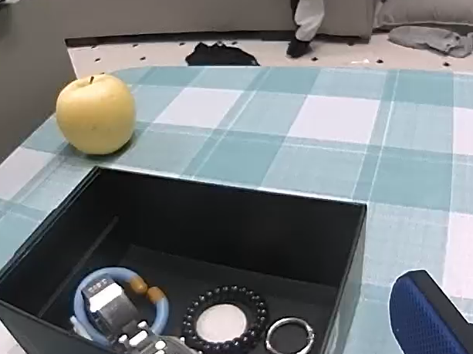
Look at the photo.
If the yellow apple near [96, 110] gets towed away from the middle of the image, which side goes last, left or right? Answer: Right
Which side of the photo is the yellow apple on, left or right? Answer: Left
